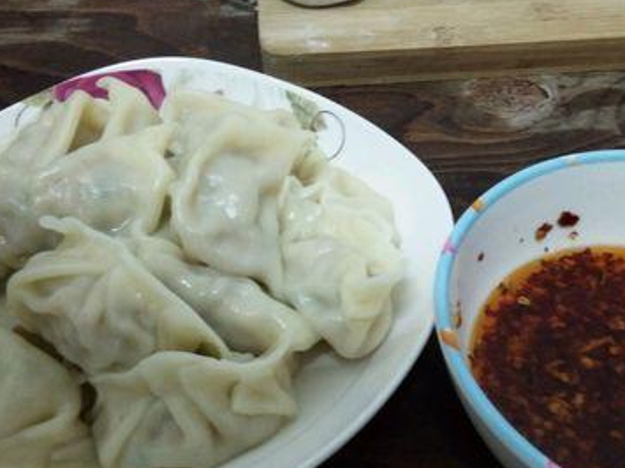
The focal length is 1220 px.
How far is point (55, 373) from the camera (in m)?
0.401
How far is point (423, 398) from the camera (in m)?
0.420
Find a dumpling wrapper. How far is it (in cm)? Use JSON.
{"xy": [102, 303], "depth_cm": 39.8}
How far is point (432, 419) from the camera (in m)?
0.414
